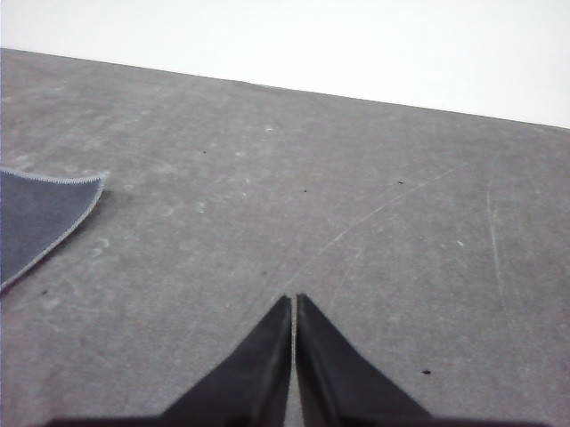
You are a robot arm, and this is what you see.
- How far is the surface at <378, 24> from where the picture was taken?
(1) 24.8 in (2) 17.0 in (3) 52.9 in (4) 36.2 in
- (1) 24.8 in
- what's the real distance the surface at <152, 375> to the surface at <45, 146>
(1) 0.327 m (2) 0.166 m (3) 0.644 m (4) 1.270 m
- (1) 0.327 m
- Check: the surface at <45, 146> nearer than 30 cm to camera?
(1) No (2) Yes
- (1) No
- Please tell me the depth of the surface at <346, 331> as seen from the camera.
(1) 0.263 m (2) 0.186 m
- (1) 0.263 m
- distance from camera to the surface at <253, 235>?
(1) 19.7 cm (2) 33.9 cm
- (2) 33.9 cm
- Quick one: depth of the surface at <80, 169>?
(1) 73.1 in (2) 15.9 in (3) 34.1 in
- (2) 15.9 in
